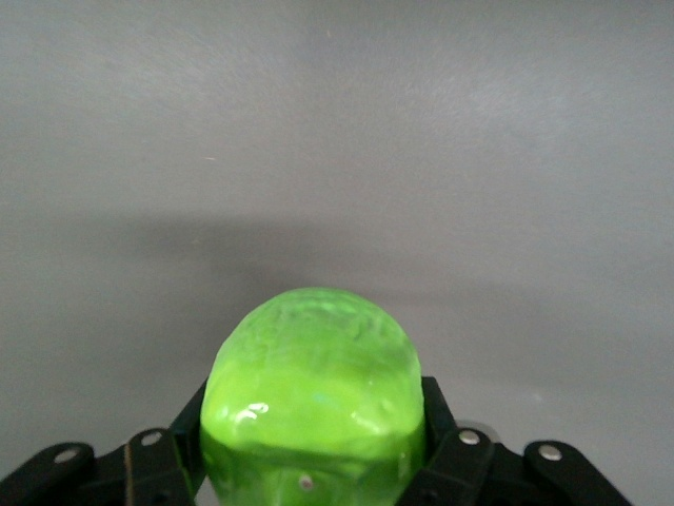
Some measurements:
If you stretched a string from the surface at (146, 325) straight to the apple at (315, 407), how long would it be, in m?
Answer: 0.260 metres
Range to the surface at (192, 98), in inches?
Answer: 10.9 inches
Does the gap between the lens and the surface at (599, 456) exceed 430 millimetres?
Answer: No
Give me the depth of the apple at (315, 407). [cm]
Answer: 10.5 centimetres
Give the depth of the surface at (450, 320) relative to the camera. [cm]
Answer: 30.4 centimetres
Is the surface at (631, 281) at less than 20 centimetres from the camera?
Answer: No
